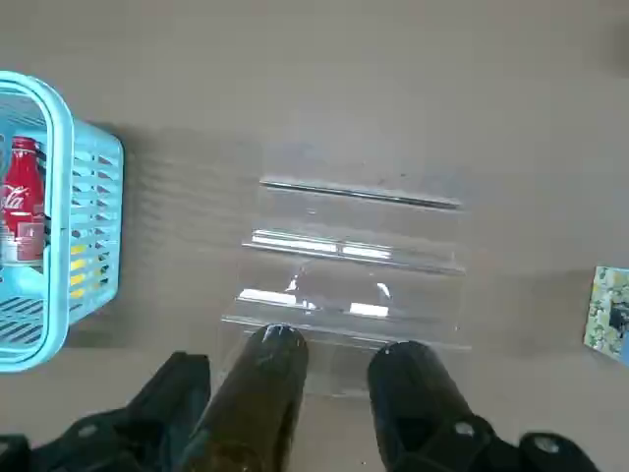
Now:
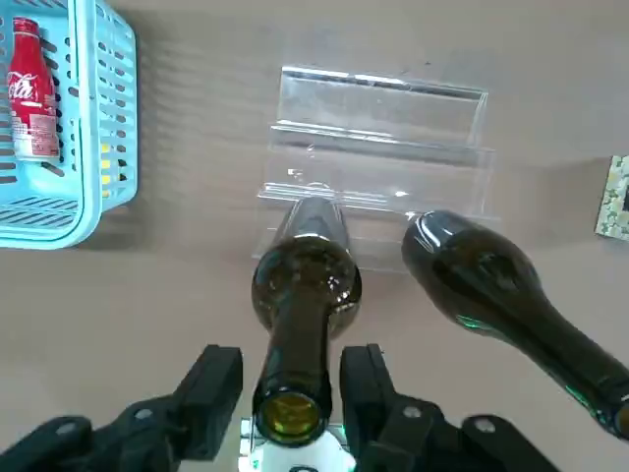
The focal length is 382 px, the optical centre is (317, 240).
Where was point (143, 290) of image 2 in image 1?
[119, 389]
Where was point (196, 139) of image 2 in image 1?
[177, 243]
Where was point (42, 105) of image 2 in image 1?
[31, 214]
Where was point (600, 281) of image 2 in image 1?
[594, 395]
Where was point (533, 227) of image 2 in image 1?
[517, 337]
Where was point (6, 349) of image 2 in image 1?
out of view
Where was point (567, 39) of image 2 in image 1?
[540, 155]
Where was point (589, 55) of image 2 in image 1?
[563, 170]
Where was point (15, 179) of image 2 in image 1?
[1, 280]
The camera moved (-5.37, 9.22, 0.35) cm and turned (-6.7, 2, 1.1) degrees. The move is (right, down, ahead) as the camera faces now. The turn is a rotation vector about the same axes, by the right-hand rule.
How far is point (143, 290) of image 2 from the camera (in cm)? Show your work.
Match in image 1: (119, 389)
Lens distortion: small
Corrected for the turn = (119, 389) rotated by (6.7, -2, -1.1) degrees = (112, 346)
Shift in y = 346 - 290 = 56 px
Pixels from centre = 346 - 240 = 106 px
Depth = (focal length * move down - pixels from centre * move ahead) / shift = (382 * 9.22 - 106 * 0.35) / 56 = (3522.04 - 37.1) / 56 = 3484.94 / 56 = 62.2 cm
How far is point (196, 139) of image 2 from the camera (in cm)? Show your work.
Match in image 1: (177, 243)
Lens distortion: small
Corrected for the turn = (177, 243) rotated by (6.7, -2, -1.1) degrees = (160, 201)
Shift in y = 201 - 139 = 62 px
Pixels from centre = 201 - 240 = -39 px
Depth = (focal length * move down - pixels from centre * move ahead) / shift = (382 * 9.22 - (-39) * 0.35) / 62 = (3522.04 - (-13.65)) / 62 = 3535.69 / 62 = 57.0 cm
